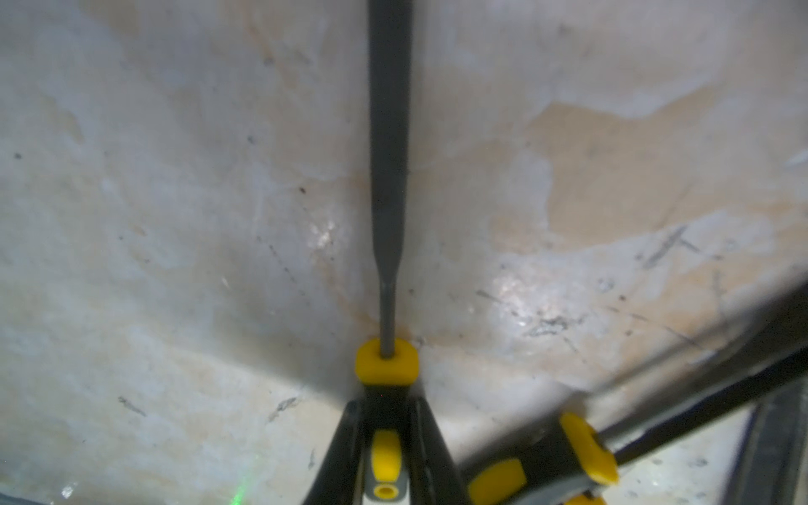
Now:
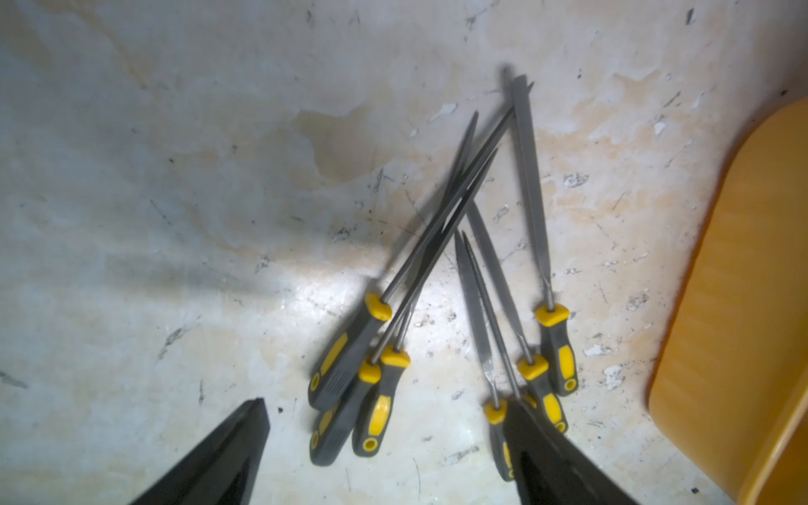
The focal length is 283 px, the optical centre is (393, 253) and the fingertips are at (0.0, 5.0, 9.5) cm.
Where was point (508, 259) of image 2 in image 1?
out of view
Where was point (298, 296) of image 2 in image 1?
[454, 393]
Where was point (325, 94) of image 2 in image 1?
[619, 68]
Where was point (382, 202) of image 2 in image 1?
[654, 286]
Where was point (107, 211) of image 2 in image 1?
[216, 254]
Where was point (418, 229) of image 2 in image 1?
[709, 338]
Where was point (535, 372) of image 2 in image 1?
out of view
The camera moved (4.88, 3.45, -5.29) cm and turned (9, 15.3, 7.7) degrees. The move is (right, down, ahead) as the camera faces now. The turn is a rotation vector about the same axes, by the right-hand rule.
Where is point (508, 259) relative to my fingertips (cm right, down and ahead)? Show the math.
Match in image 1: out of view, so can't triangulate
Depth ≈ 15.6 cm
Right of the camera = (x - centre x) * depth / focal length = (508 - 393) * 15.6 / 283 = 6.3 cm
Down from the camera = (y - centre y) * depth / focal length = (259 - 253) * 15.6 / 283 = 0.3 cm
From the fingertips = (right, down, depth) - fingertips = (6.3, 0.3, 15.6) - (0.0, 5.0, 9.5) = (6.3, -4.7, 6.1) cm
Between the fingers? no
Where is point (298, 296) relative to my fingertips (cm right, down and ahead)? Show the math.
Match in image 1: (454, 393)
Lens distortion: small
Without the rotation = (454, 393) rotated by (-9, -15.3, -7.7) degrees = (402, 443)
Shift in y = 443 - 296 = 147 px
Pixels from centre = 443 - 253 = 190 px
Depth = (focal length * move down - pixels from centre * move ahead) / shift = (283 * 3.45 - 190 * (-5.29)) / 147 = (976.35 - (-1005.1)) / 147 = 1981.45 / 147 = 13.5 cm
Right of the camera ≈ -4.5 cm
Down from the camera ≈ 1.9 cm
From the fingertips = (right, down, depth) - fingertips = (-4.5, 1.9, 13.5) - (0.0, 5.0, 9.5) = (-4.5, -3.1, 4.0) cm
Between the fingers? no
